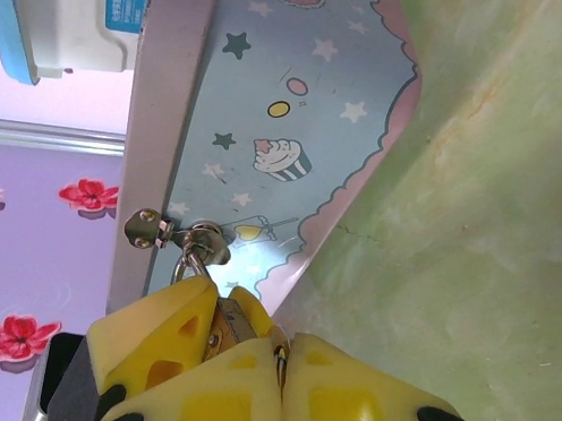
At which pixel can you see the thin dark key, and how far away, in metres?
(279, 362), 0.081 metres

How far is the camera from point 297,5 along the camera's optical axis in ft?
0.405

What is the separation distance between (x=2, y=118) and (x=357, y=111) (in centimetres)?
88.7

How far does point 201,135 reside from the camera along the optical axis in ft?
0.422

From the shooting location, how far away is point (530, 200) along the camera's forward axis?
116 mm

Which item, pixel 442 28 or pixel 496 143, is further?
pixel 442 28

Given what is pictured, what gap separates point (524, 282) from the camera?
117mm

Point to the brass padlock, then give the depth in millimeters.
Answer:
(236, 319), 122 millimeters

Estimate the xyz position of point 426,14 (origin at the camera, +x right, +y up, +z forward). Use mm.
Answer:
(54, 72, 160)

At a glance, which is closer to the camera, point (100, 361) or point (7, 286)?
point (100, 361)

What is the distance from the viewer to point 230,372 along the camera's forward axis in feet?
0.254

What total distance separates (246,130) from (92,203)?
2.552ft

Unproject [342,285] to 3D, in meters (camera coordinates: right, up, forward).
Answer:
(0.028, -0.034, 0.205)

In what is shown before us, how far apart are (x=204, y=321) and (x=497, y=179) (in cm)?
9.1

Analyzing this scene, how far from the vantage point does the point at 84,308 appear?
0.734m

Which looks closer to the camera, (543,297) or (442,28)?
(543,297)

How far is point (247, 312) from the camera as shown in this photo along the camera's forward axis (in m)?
0.127

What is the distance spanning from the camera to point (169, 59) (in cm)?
11.0
